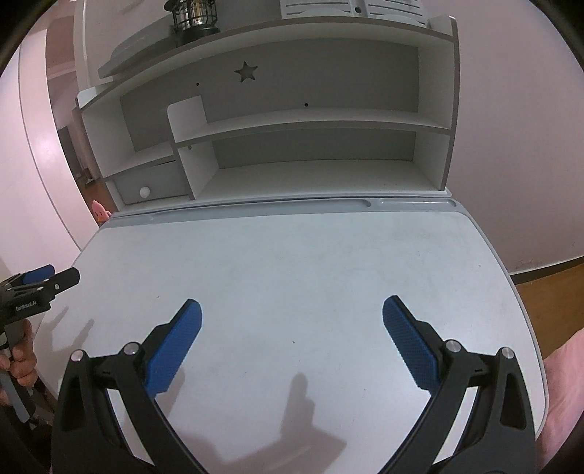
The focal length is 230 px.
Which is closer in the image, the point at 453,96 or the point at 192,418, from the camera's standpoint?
the point at 192,418

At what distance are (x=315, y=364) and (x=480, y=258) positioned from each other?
0.254m

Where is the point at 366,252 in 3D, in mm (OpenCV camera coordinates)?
(90, 15, 266)

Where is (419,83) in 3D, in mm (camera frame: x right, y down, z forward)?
(269, -335, 335)

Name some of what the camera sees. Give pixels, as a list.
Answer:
- lantern (193,14)

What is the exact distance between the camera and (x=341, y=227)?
30.7 cm

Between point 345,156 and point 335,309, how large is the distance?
37.6 centimetres

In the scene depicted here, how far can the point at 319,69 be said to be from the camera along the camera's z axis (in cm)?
35.2

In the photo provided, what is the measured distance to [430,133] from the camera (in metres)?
0.348

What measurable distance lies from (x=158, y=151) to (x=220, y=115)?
159 millimetres

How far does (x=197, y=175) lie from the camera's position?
420 millimetres

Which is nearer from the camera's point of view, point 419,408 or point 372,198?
point 419,408

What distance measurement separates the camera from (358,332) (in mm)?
191

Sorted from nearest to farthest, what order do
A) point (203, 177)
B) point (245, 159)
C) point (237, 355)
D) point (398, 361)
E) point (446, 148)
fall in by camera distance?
point (398, 361) → point (237, 355) → point (446, 148) → point (203, 177) → point (245, 159)

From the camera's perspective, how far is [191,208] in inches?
15.75

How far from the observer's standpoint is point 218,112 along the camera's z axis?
0.423 metres

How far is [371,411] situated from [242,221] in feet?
0.990

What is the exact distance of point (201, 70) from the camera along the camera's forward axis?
0.355m
